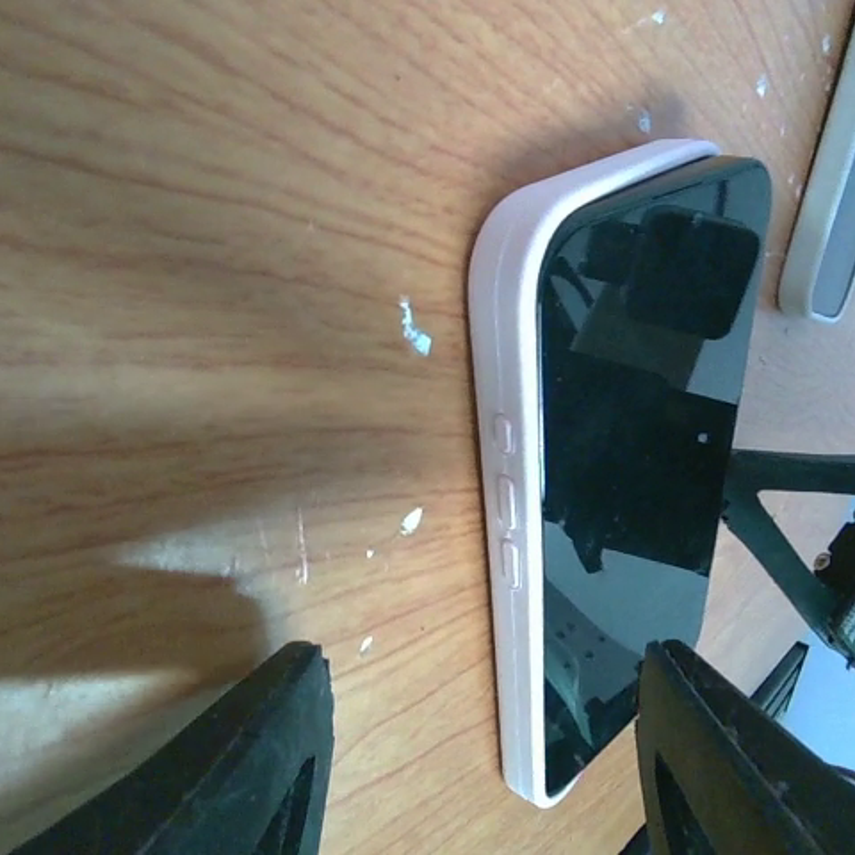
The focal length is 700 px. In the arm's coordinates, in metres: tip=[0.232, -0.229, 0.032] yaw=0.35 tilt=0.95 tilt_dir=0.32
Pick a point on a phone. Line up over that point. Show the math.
Phone: at (613, 271)
Spot straight below the gripper: (354, 613)
Error right in the picture ~ 0.047 m
Error up in the picture ~ 0.046 m
Picture right, in the arm's axes = (cos(yaw), sin(yaw)) = (cos(0.35), sin(0.35)) = (0.939, 0.343)
Picture up, in the arm's axes = (-sin(yaw), cos(yaw)) = (-0.343, 0.939)
Move = error right * picture right + error up * picture up = 0.047 * (0.939, 0.343) + 0.046 * (-0.343, 0.939) = (0.028, 0.059) m
Target = tip + move = (0.232, -0.229) + (0.028, 0.059) = (0.260, -0.170) m
Length of the move = sqrt(0.028**2 + 0.059**2) = 0.065 m
Lined up already (within 0.02 m)? 0.065 >= 0.02, so no
